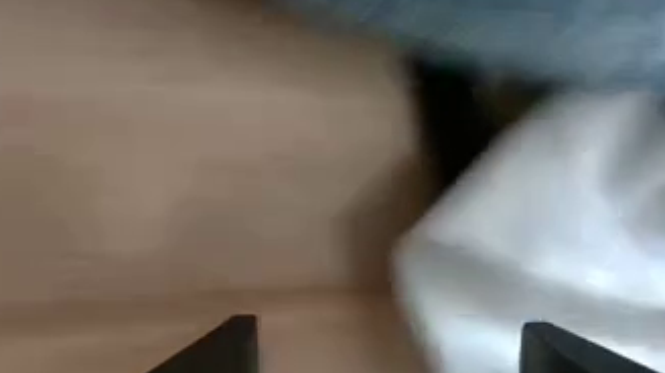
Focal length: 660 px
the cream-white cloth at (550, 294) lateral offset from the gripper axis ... right: 3.0cm
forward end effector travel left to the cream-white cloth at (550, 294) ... 1.4cm
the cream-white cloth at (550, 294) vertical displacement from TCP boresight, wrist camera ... up: 0.3cm
